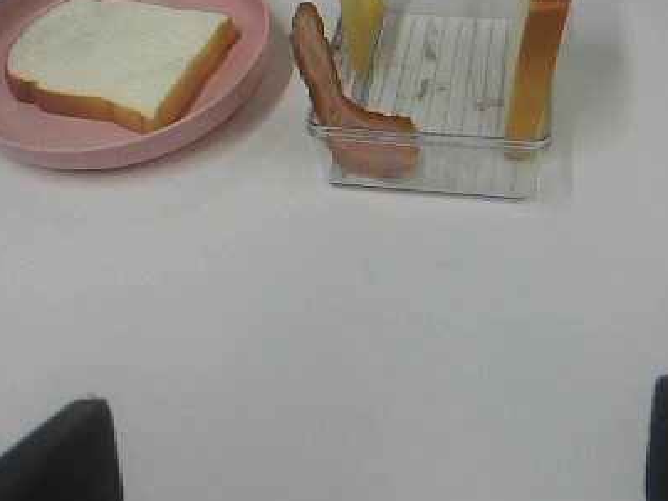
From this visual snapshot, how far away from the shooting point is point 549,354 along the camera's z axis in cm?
40.6

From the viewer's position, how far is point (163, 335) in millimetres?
434

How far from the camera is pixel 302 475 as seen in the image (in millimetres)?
379

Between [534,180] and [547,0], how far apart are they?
0.10 m

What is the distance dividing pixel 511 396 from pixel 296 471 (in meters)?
0.10

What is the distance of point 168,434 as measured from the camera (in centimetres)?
39.8

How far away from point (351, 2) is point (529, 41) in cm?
13.9

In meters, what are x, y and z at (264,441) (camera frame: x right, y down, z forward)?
(-0.032, 0.088, 0.391)

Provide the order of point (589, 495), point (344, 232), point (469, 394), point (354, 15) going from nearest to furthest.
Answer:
1. point (589, 495)
2. point (469, 394)
3. point (344, 232)
4. point (354, 15)

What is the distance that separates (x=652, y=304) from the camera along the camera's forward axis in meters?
0.42

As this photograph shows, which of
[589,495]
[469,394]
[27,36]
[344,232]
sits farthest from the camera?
[27,36]

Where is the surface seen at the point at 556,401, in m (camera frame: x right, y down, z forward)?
(0.104, 0.070, 0.390)

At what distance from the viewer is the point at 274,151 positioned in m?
0.51

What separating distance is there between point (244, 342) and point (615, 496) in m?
0.19

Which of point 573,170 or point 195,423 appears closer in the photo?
point 195,423

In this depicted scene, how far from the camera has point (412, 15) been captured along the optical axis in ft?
1.93

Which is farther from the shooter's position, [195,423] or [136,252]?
[136,252]

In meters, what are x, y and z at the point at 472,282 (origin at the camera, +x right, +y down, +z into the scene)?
(0.073, 0.017, 0.438)

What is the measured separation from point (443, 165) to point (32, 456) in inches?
14.91

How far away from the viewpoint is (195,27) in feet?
1.82

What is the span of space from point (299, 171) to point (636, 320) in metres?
0.21

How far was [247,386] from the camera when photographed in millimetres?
410

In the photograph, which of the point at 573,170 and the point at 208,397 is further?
the point at 573,170
